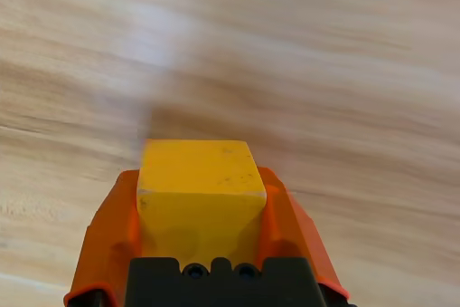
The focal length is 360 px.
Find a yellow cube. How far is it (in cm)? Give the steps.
Position in the image: (201, 185)
Edge pixels: (137, 204), (266, 204)
Apparent span = 266 - 137 = 129 px
True span ≈ 4.2 cm
Depth = focal length · true span / apparent span = 360 · 4.2 / 129 = 11.7 cm
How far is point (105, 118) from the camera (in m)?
0.161
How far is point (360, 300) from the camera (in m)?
0.200
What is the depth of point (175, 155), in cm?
13.2
